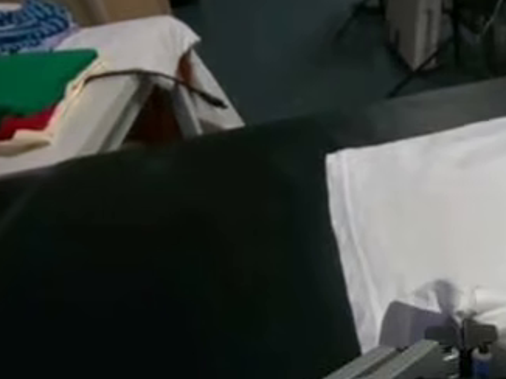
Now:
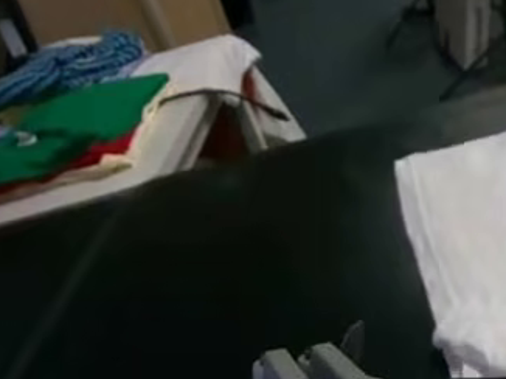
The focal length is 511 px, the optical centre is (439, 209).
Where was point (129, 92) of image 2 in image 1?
[51, 66]
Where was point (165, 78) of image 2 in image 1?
[93, 54]
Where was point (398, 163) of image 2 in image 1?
[329, 157]
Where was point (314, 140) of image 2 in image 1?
[249, 129]
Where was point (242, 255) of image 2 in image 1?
[164, 240]
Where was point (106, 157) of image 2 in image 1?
[20, 133]
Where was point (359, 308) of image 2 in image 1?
[279, 295]
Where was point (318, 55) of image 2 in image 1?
[264, 43]
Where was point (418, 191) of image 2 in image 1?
[346, 185]
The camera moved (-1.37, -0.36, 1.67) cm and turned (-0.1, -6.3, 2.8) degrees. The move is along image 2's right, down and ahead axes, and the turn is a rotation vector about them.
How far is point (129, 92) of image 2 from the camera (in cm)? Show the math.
Same point in image 1: (51, 66)
Lens distortion: too large to triangulate
Estimated depth: about 74.3 cm
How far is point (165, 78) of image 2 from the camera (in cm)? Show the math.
Same point in image 1: (93, 54)
Lens distortion: small
Corrected for the turn = (93, 54) rotated by (0.1, 6.3, -2.8) degrees = (163, 78)
Shift in x = 163 - 165 = -2 px, too small to triangulate
Estimated depth: about 79.5 cm
